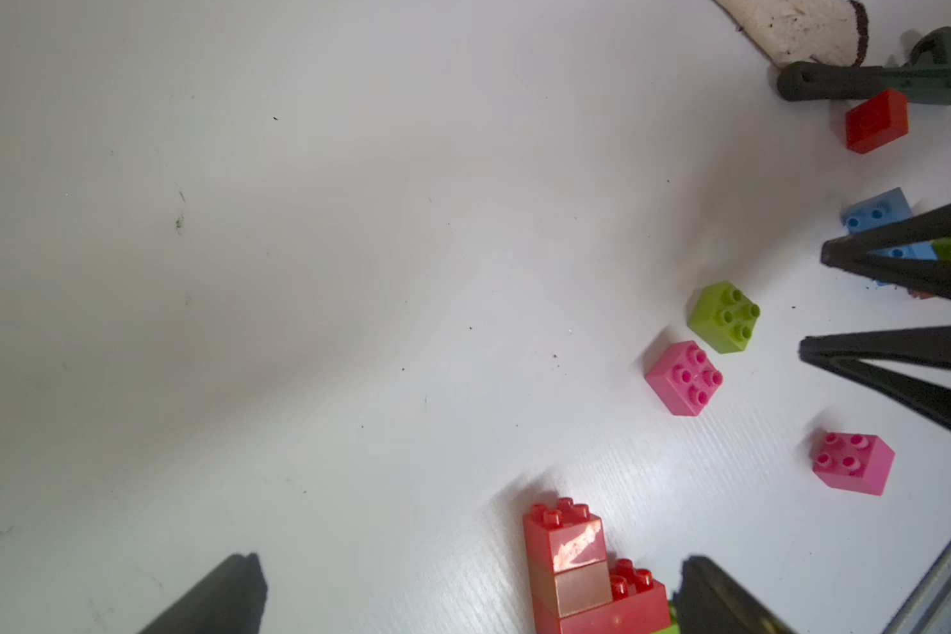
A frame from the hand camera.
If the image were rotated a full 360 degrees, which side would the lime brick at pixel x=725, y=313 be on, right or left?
right

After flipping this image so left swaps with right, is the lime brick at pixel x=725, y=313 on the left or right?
left

